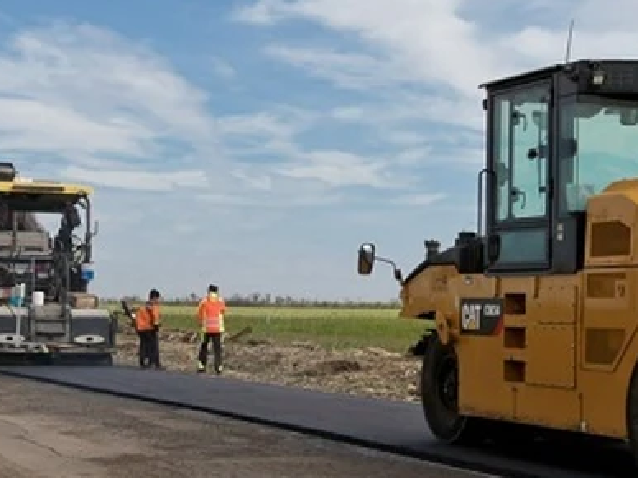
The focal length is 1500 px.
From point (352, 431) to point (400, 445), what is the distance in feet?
3.89

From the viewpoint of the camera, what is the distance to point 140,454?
39.1 feet

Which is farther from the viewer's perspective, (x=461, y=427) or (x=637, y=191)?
(x=461, y=427)

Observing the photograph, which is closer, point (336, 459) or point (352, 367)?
point (336, 459)

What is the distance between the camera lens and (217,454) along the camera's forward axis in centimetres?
1182

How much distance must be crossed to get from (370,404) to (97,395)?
386 centimetres

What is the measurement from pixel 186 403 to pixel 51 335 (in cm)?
977

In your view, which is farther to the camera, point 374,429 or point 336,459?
point 374,429

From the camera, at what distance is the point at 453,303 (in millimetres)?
12052

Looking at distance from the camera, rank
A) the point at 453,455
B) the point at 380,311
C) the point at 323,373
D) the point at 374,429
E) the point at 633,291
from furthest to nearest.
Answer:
the point at 380,311, the point at 323,373, the point at 374,429, the point at 453,455, the point at 633,291

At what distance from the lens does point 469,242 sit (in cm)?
1196

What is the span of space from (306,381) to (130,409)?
6.90 metres

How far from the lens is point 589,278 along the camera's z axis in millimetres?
10084

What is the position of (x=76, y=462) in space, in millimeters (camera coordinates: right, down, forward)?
(-1790, 1661, 11476)

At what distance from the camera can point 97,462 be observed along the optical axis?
37.6 ft

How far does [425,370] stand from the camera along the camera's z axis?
41.5 ft

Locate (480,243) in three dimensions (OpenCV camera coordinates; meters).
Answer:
(1.28, 0.04, 11.77)

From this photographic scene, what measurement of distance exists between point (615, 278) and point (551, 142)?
4.44ft

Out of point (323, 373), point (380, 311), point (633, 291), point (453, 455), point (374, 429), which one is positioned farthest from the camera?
point (380, 311)

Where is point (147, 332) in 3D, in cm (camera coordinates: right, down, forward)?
(-289, 159, 2597)

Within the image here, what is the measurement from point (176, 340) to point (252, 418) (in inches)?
891

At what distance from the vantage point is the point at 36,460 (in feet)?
38.1

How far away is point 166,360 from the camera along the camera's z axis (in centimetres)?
2973
